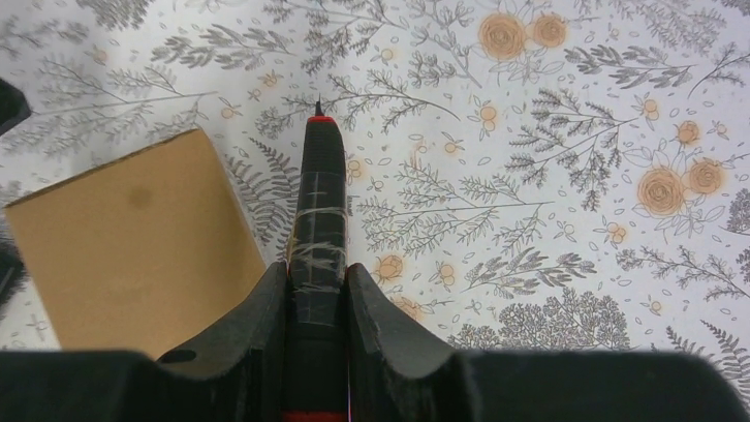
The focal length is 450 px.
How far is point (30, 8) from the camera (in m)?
0.343
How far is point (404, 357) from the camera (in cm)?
7.2
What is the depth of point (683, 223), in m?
0.363
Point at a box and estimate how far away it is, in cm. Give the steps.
Location: (134, 239)
Edge pixels: (42, 298), (241, 212)
Apparent size = sqrt((241 - 42)^2 + (298 - 212)^2) = 217 px
Physical size: about 11.4 cm
Distance from the camera = focal length * physical size / apparent size = 450 * 11.4 / 217 = 23.6 cm
